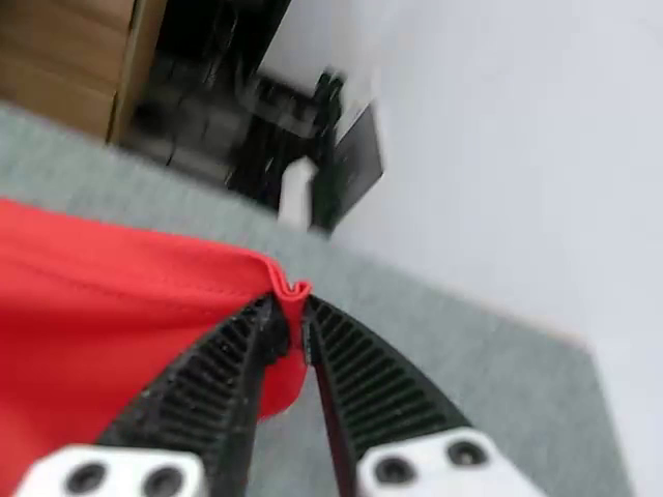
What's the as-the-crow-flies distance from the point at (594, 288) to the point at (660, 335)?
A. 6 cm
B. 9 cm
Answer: B. 9 cm
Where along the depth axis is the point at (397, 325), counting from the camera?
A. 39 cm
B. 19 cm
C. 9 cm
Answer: A. 39 cm
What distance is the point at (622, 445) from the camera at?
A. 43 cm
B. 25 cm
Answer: A. 43 cm
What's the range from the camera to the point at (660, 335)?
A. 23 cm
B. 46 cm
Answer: B. 46 cm
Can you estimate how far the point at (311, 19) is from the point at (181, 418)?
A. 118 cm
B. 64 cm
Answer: A. 118 cm
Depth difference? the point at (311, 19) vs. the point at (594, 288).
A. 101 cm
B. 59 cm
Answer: B. 59 cm
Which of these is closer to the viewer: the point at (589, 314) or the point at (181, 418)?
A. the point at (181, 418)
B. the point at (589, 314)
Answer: A. the point at (181, 418)
